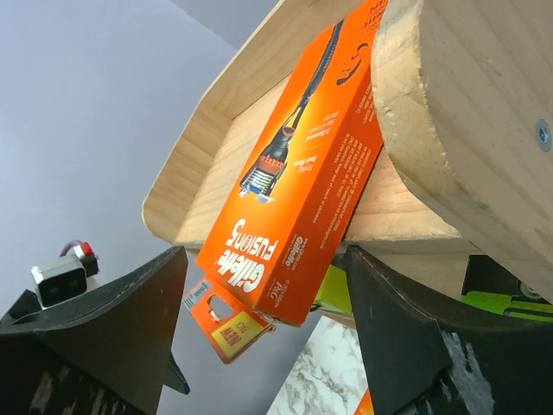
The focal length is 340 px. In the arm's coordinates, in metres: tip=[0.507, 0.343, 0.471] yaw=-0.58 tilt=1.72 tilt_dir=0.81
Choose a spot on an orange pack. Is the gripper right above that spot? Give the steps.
Orange pack: at (271, 244)
Going straight down, the gripper lands at: (264, 254)
Offset right in the picture: about 0.006 m
Offset up in the picture: about -0.001 m
Picture right, in the arm's axes = (cos(yaw), sin(yaw)) = (cos(-0.58), sin(-0.58)) = (0.836, -0.548)
Picture up, in the arm's axes = (-sin(yaw), cos(yaw)) = (0.548, 0.836)
Move = offset right * picture right + offset up * picture up = 0.006 * (0.836, -0.548) + (-0.001) * (0.548, 0.836) = (0.004, -0.004) m
Goal = tip + move = (0.507, 0.343) + (0.004, -0.004) = (0.511, 0.339) m
Distance to move = sqrt(0.004^2 + (-0.004)^2) = 0.006 m
Lined up (within 0.02 m)? 0.006 < 0.02, so yes
